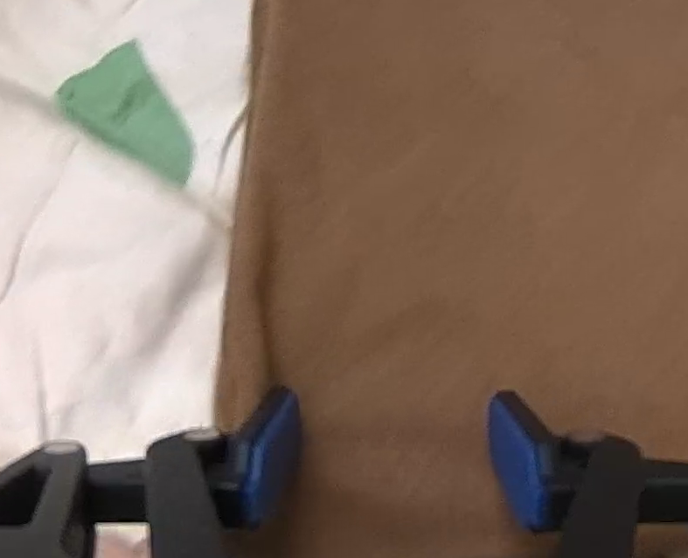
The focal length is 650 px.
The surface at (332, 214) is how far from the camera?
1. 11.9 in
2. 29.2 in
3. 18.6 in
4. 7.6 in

4

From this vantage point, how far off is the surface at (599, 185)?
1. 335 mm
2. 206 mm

2

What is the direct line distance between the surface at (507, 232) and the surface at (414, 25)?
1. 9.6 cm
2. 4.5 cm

1

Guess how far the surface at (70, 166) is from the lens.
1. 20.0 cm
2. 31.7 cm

1

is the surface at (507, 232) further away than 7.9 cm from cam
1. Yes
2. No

1

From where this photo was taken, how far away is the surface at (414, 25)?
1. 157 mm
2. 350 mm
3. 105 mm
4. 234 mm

4

